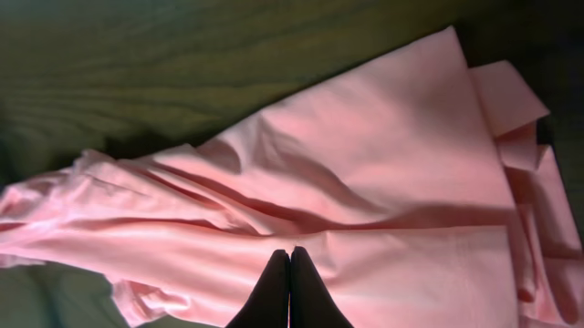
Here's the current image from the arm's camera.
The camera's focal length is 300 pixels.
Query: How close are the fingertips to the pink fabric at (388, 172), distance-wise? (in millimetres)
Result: Approximately 92 mm.
